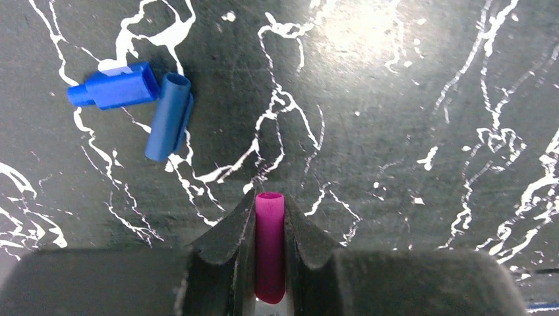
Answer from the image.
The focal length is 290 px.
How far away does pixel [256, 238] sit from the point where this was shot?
Around 10.8 centimeters.

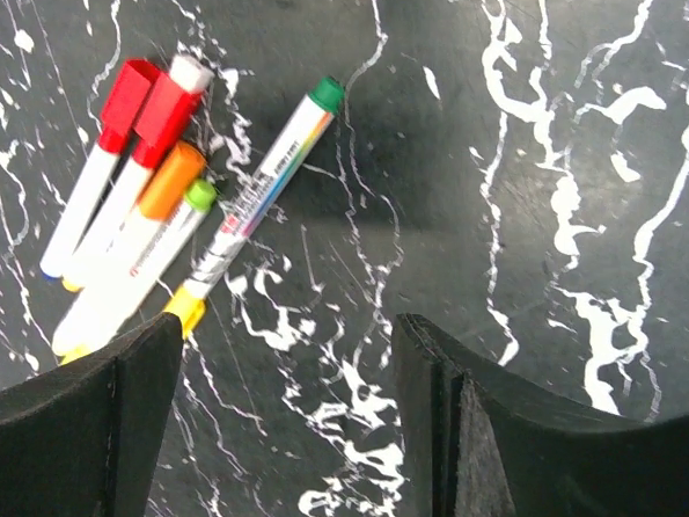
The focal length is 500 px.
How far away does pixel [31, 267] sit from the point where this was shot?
Around 21.5 centimeters.

